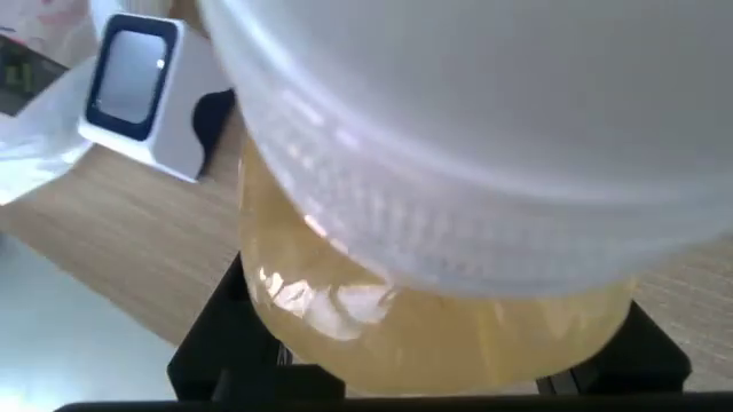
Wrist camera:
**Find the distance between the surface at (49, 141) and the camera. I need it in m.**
approximately 0.320 m

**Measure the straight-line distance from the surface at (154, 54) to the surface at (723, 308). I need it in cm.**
approximately 37.7 cm

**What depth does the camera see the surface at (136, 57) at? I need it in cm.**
approximately 27.9 cm

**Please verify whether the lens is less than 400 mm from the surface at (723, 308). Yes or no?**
yes

